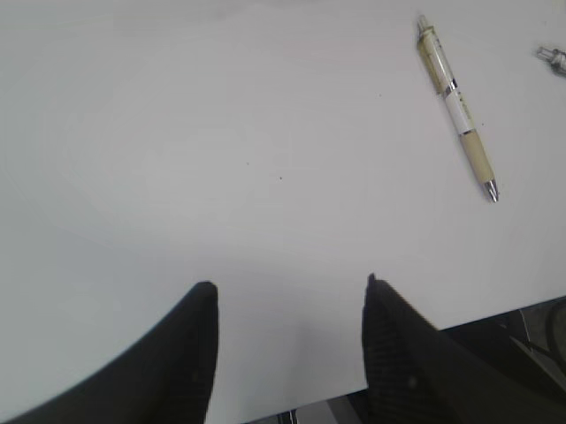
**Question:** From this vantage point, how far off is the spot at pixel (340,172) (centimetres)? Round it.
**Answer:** 32 centimetres

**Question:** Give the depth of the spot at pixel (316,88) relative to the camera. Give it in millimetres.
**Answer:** 322 millimetres

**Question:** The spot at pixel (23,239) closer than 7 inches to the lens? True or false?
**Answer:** False

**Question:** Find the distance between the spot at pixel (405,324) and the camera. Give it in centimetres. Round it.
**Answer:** 9 centimetres

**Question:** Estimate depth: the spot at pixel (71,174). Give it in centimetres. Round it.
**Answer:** 30 centimetres

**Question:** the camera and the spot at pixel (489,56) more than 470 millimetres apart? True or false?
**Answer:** False

